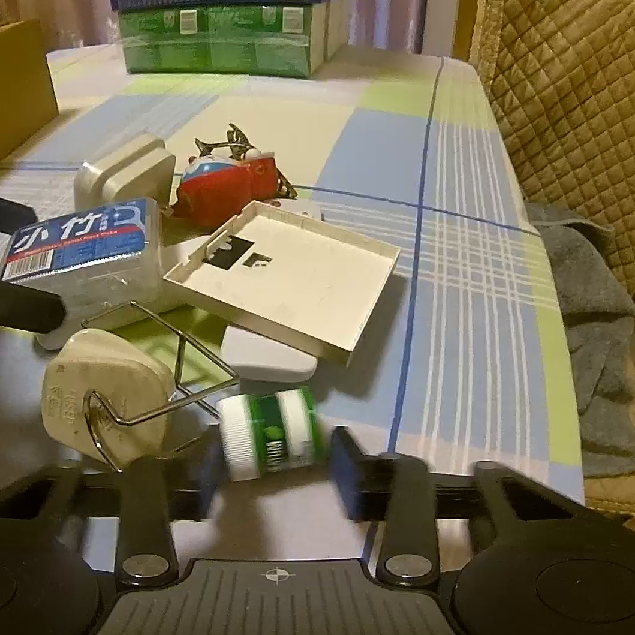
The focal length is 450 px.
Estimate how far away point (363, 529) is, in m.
0.153
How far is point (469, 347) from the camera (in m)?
0.209
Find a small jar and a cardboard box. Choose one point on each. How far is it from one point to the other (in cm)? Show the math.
Small jar: pixel (265, 432), depth: about 15.1 cm
Cardboard box: pixel (272, 39), depth: about 44.0 cm
Offset in the image plane: about 36.9 cm
Depth offset = 44.0 - 15.1 = 28.9 cm
Straight-line distance = sqrt(offset in the image plane^2 + depth offset^2) = sqrt(36.9^2 + 28.9^2) = 46.9 cm
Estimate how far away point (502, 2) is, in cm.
42.6
